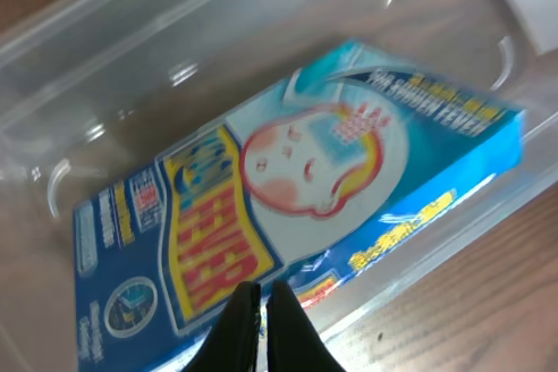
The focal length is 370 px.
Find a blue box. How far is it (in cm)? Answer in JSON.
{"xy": [296, 188], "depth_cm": 13.9}
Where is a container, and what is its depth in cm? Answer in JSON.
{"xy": [34, 123], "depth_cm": 20.7}
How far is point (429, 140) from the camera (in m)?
0.130
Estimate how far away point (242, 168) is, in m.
0.157
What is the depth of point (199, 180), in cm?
16.1
